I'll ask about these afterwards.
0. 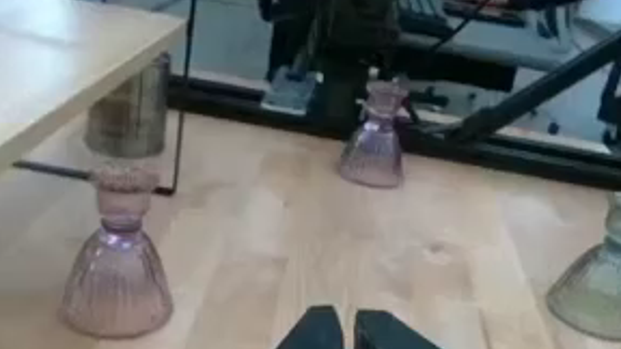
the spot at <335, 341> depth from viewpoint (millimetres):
91
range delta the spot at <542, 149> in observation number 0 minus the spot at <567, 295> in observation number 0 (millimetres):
304
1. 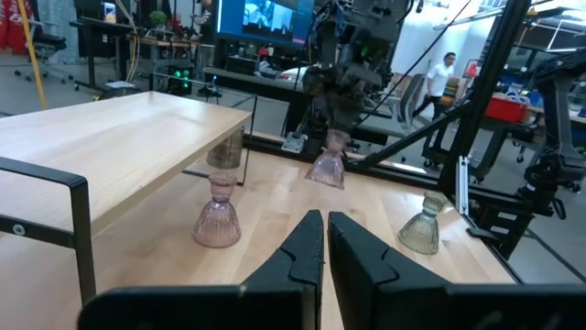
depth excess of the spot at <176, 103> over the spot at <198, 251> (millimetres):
109
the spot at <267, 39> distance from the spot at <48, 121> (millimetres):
1082
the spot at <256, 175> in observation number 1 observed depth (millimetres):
651
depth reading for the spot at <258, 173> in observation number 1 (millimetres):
658
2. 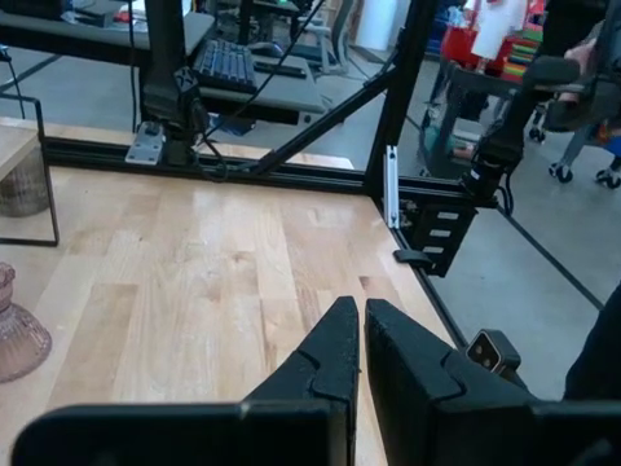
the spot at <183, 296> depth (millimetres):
488
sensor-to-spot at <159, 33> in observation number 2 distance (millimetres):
595
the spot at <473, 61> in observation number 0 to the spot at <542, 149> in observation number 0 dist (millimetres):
298
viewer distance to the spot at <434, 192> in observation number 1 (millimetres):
772
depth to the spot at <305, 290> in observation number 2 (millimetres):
537
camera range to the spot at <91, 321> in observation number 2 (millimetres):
430
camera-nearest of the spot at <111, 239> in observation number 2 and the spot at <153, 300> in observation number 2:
spot at <153, 300> in observation number 2
